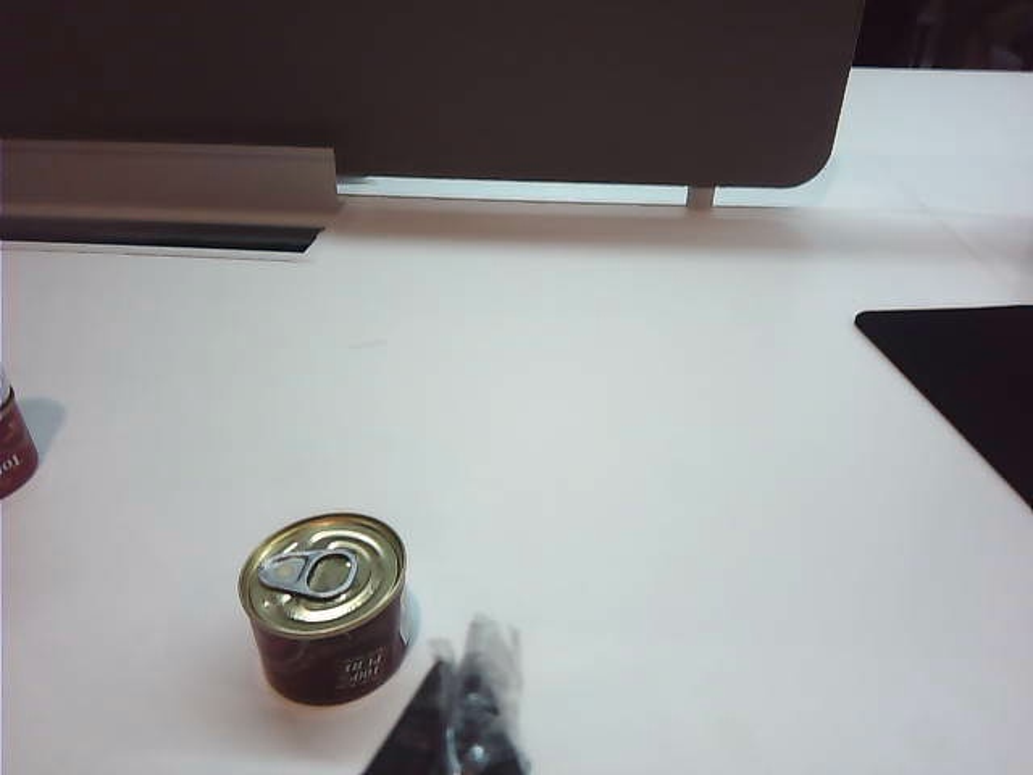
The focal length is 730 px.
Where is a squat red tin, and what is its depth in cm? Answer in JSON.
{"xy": [325, 582], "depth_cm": 24.4}
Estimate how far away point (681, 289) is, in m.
0.52
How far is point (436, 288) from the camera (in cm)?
52.0
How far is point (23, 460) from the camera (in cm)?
33.8
